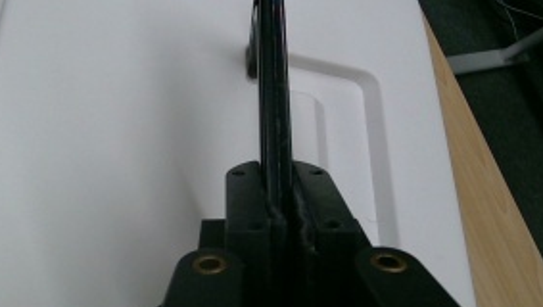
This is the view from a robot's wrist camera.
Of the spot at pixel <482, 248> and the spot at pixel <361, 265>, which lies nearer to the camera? the spot at pixel <361, 265>
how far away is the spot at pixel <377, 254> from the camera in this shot 7.4cm
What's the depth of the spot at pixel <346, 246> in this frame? 7.8cm
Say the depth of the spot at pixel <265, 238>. 7.8cm
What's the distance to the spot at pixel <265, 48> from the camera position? 11.9cm
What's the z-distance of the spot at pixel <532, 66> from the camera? 168.2cm
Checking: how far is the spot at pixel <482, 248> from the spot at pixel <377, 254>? 38.6cm
